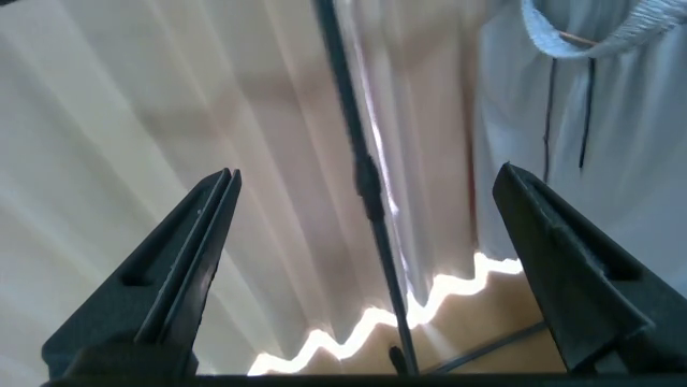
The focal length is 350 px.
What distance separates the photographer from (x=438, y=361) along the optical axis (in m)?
1.049

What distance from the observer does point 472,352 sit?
1.044 m

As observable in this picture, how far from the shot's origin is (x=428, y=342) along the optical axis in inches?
42.54

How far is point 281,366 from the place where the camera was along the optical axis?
1131 millimetres
